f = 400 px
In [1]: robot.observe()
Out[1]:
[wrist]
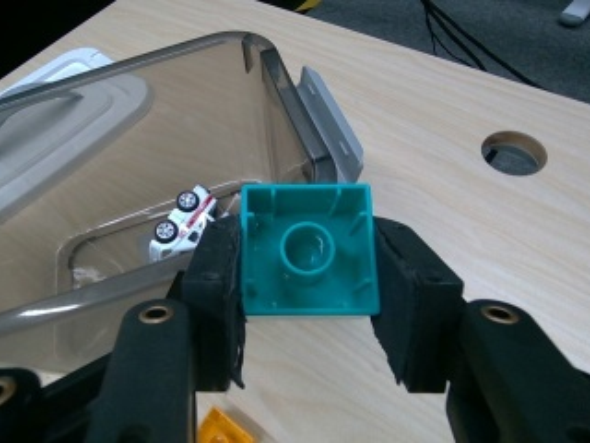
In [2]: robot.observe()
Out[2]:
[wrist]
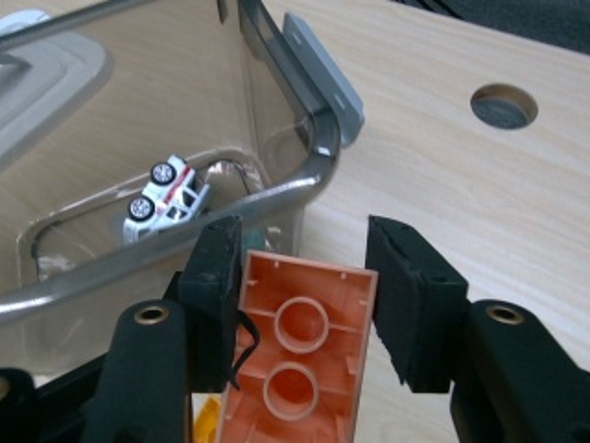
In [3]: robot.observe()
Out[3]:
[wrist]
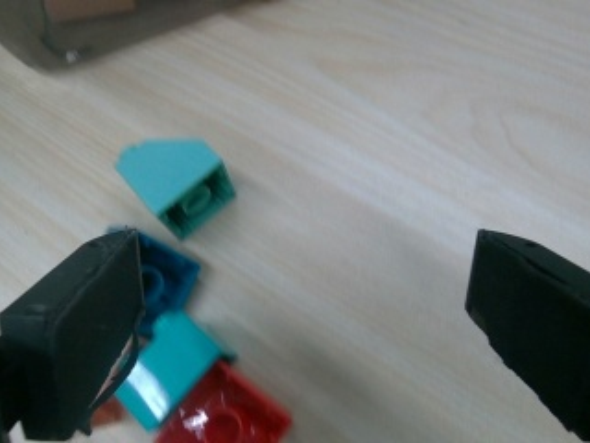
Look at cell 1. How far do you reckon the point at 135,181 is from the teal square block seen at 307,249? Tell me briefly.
Estimated: 28.2 cm.

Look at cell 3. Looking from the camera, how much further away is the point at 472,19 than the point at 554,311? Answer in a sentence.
The point at 472,19 is farther by 13.2 cm.

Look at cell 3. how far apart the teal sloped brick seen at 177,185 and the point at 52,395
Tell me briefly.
About 9.3 cm, straight-line.

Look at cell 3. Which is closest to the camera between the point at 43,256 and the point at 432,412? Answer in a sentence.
I'd say the point at 432,412.

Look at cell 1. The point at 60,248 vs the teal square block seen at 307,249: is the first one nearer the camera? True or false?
False

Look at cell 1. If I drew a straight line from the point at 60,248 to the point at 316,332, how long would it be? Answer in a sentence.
I get 23.2 cm.

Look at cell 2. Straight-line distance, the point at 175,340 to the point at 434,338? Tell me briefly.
Roughly 4.8 cm in a straight line.

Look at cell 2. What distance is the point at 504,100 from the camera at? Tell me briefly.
Somewhere near 35.0 cm.

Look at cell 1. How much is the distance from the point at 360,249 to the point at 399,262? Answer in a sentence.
I'd say 1.5 cm.

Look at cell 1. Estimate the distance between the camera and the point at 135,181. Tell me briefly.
Depth: 33.8 cm.

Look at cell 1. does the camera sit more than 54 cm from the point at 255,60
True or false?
False

